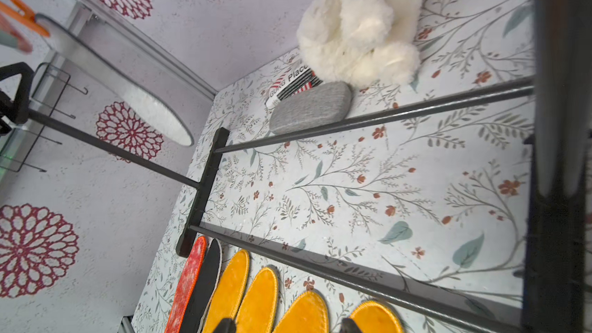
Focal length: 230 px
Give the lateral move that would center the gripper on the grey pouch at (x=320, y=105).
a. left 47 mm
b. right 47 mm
b. right 47 mm
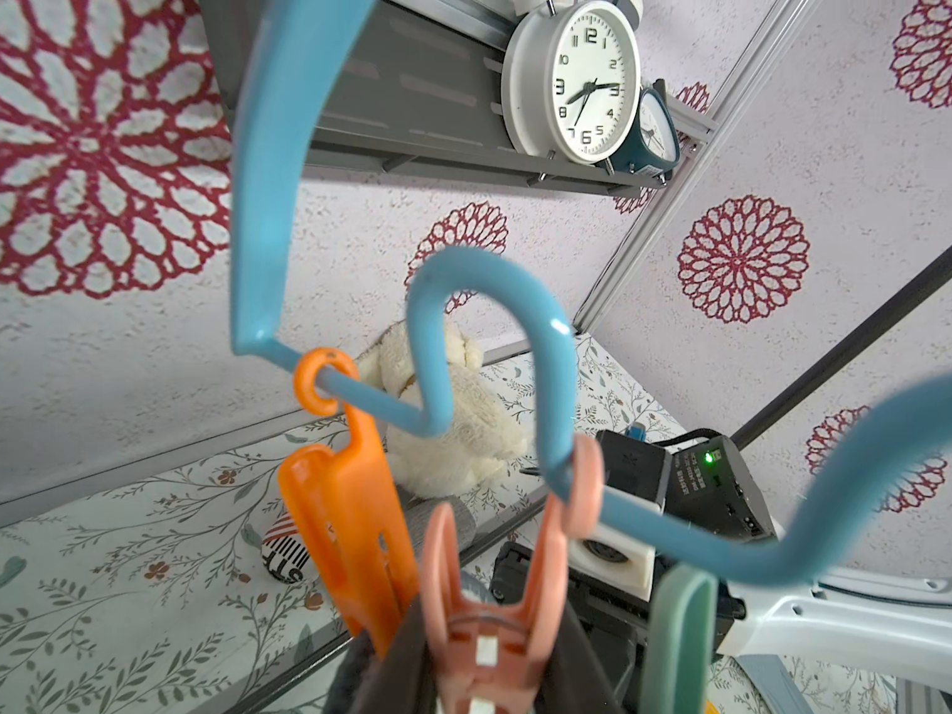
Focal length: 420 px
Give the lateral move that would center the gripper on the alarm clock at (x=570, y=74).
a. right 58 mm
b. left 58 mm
a. right 58 mm
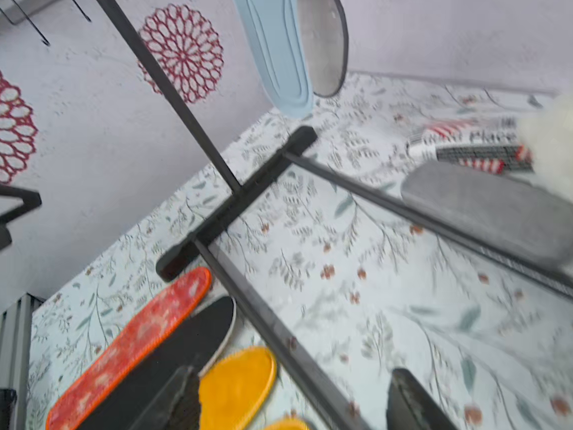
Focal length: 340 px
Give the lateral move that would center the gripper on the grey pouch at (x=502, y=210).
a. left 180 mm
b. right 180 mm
b. right 180 mm
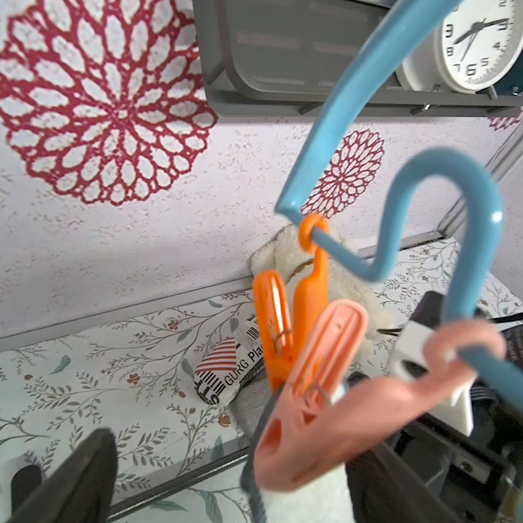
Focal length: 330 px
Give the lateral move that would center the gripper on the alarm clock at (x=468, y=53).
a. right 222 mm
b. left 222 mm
a. right 222 mm
